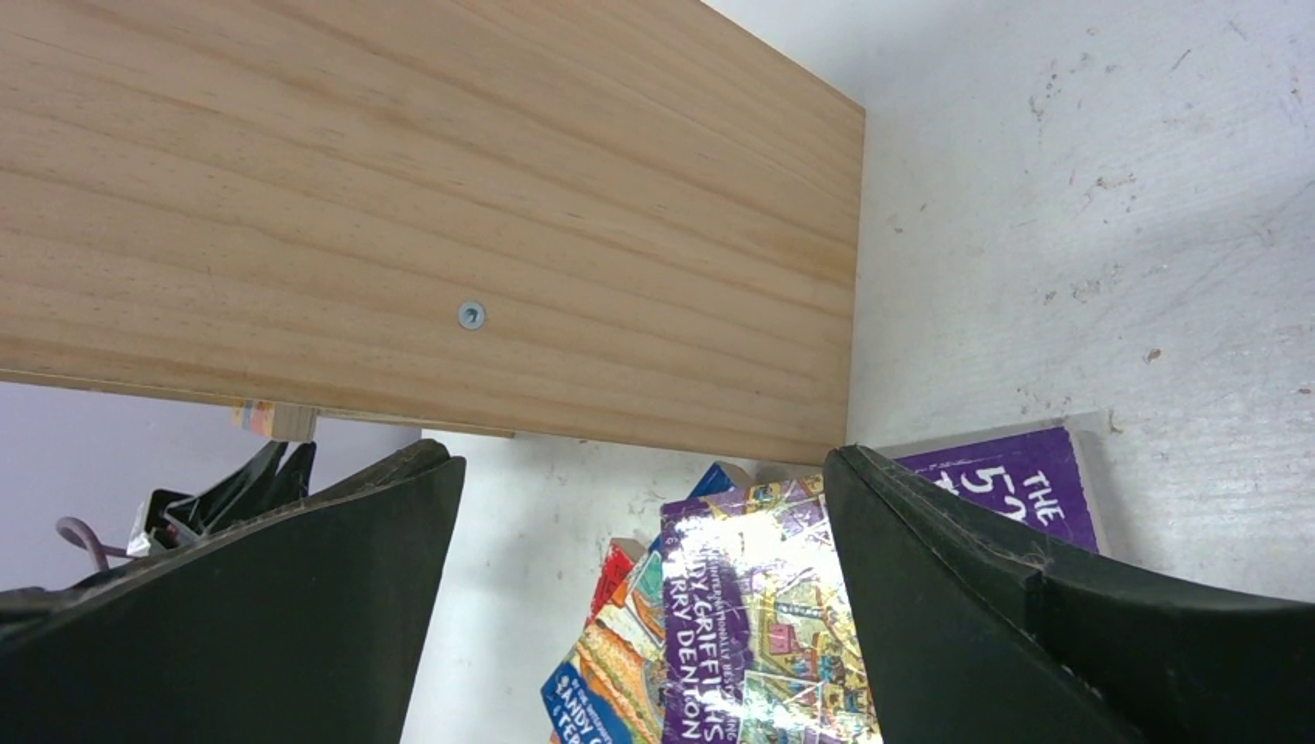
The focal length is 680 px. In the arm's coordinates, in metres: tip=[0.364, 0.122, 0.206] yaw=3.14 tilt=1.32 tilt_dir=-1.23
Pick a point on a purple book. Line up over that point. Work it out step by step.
Purple book: pixel (1016, 473)
Going straight down, the gripper lands at: (1015, 498)
Offset right in the picture ≈ 0.002 m
Offset up in the picture ≈ 0.009 m
Picture right, in the arm's axes = (cos(yaw), sin(yaw)) = (cos(3.14), sin(3.14)) = (-1.000, 0.002)
Picture up, in the arm's axes = (-sin(yaw), cos(yaw)) = (-0.002, -1.000)
Move = offset right × picture right + offset up × picture up = 0.002 × (-1.000, 0.002) + 0.009 × (-0.002, -1.000) = (-0.002, -0.009) m
New position = tip + move = (0.364, 0.122) + (-0.002, -0.009) = (0.362, 0.113) m
Distance to move = √((-0.002)² + (-0.009)²) = 0.009 m
Lined up before the move (within 0.02 m)? 0.009 < 0.02, so yes
